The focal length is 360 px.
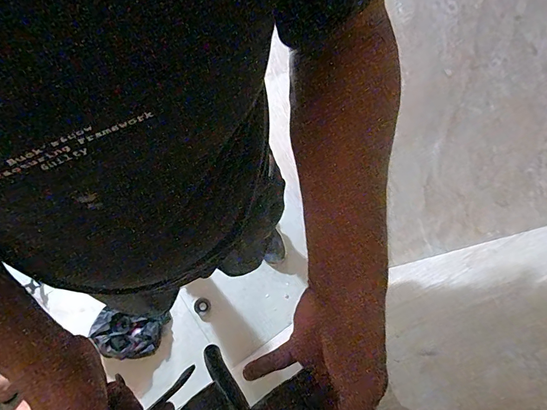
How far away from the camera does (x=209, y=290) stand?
4.338 ft

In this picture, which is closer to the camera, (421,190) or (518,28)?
(518,28)

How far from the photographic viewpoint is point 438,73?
0.544 meters

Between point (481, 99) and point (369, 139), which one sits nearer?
point (369, 139)

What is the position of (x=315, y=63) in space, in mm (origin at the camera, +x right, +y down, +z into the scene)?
(38, -131, 342)

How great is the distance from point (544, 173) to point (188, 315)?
1.121 m

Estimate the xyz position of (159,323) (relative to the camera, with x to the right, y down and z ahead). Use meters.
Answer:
(-0.400, 0.415, 1.238)

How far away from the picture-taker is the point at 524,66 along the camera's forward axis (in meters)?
0.441

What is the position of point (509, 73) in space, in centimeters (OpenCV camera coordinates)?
(27.7, -15.5, 45.8)

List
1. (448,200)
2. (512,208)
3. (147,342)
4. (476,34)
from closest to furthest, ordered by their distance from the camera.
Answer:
1. (476,34)
2. (512,208)
3. (448,200)
4. (147,342)

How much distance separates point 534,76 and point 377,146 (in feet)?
0.831

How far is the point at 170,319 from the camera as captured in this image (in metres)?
1.274

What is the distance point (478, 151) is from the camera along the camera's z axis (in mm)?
562

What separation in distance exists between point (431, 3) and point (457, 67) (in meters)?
0.090

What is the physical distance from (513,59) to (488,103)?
0.067 meters

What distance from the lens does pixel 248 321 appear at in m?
1.288

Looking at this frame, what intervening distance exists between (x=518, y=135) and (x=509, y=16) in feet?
0.483

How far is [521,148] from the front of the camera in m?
0.503

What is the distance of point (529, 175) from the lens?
1.691 ft

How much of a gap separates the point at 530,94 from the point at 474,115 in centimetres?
8.1

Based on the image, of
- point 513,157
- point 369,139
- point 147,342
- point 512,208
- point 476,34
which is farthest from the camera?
point 147,342

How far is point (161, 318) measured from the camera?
1.248 meters

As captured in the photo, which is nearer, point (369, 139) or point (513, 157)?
point (369, 139)
